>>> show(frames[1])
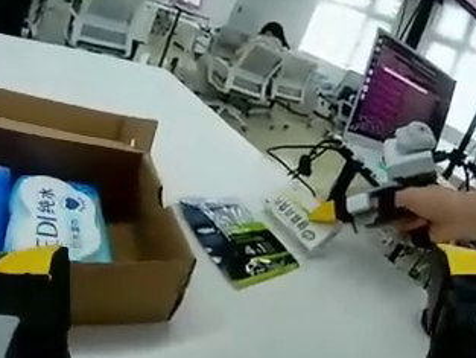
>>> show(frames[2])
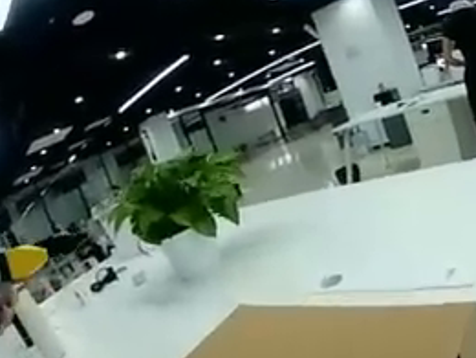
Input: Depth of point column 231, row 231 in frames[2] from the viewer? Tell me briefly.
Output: Close to 51.8 inches.
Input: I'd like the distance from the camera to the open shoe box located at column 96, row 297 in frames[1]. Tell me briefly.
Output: Depth: 8.3 inches.
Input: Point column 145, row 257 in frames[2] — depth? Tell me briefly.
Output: 60.3 inches from the camera.
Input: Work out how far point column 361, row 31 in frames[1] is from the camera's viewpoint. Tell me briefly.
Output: Roughly 176.1 inches.
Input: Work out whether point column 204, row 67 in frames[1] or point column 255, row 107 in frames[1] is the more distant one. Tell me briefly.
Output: Point column 255, row 107 in frames[1], I'd say.
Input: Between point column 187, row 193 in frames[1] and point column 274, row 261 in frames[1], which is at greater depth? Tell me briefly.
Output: Farther: point column 187, row 193 in frames[1]
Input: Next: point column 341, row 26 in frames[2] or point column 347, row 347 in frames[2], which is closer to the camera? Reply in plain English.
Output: Point column 347, row 347 in frames[2], by the look of it.
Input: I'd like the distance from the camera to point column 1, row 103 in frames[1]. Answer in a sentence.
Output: Its depth is about 13.8 inches.
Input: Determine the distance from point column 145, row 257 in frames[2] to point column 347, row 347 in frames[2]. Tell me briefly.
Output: Roughly 52.8 inches.
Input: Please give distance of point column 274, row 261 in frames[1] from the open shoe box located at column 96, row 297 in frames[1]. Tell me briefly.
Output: About 9.6 inches.
